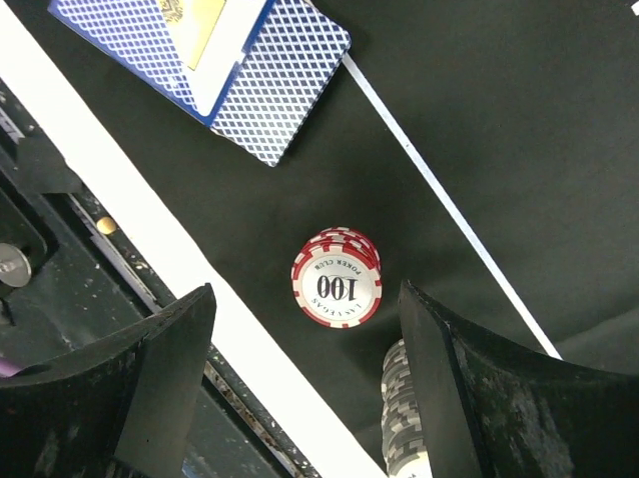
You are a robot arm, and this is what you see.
how about pixel (361, 183), is it farther than 5 inches from the camera
Write 1 for yes and 0 for no. 1
how about pixel (11, 247), is it farther than 6 inches from the camera
Write 1 for yes and 0 for no. 1
how about pixel (169, 80), is it farther than 13 inches from the camera
Write 1 for yes and 0 for no. 0
how about pixel (365, 266), is it farther than 8.3 inches from the camera
Write 1 for yes and 0 for no. 0
how about pixel (311, 452), is it farther than 5.8 inches from the camera
Write 1 for yes and 0 for no. 1
how about pixel (246, 303), is it farther than 20 inches from the camera
Write 1 for yes and 0 for no. 0
